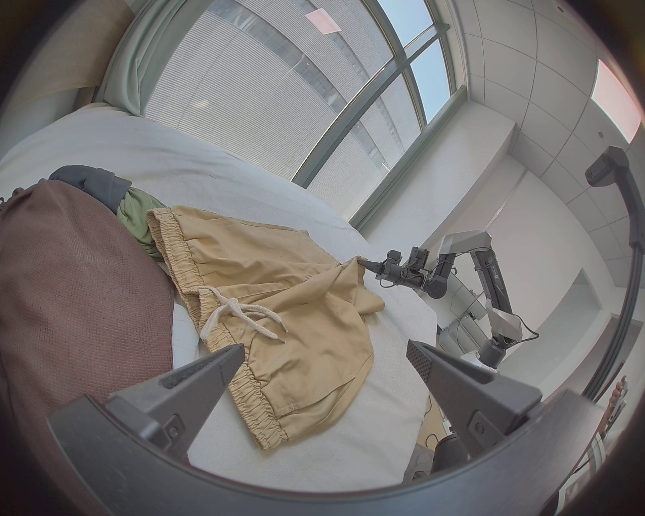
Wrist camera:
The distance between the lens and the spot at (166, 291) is 15.4cm.
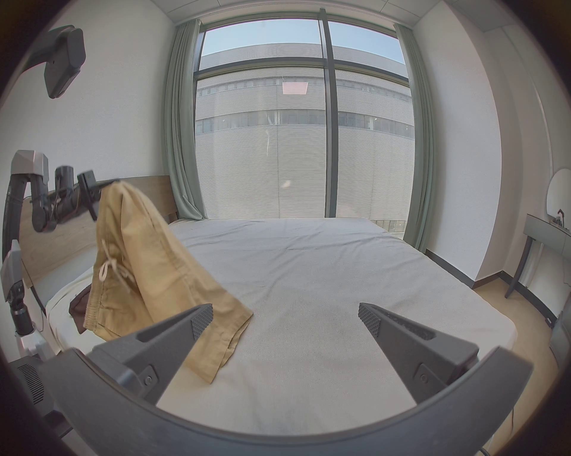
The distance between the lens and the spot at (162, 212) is 122.0cm.
